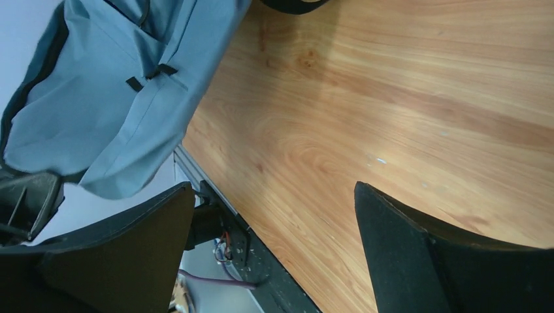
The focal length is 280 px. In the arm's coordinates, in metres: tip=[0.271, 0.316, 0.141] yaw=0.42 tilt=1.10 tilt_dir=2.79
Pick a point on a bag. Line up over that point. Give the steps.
Bag: at (102, 104)
Spot straight below the gripper: (397, 158)
Error right in the picture ~ -0.235 m
Error up in the picture ~ 0.043 m
Picture right, in the arm's axes = (cos(yaw), sin(yaw)) = (cos(0.42), sin(0.42)) = (0.913, 0.408)
Picture up, in the arm's axes = (-sin(yaw), cos(yaw)) = (-0.408, 0.913)
Move = error right * picture right + error up * picture up = -0.235 * (0.913, 0.408) + 0.043 * (-0.408, 0.913) = (-0.232, -0.057) m
New position = tip + move = (0.271, 0.316) + (-0.232, -0.057) = (0.039, 0.259) m
Length of the move = sqrt((-0.232)**2 + (-0.057)**2) = 0.239 m
Lined up before moving (within 0.02 m)? 0.239 >= 0.02, so no
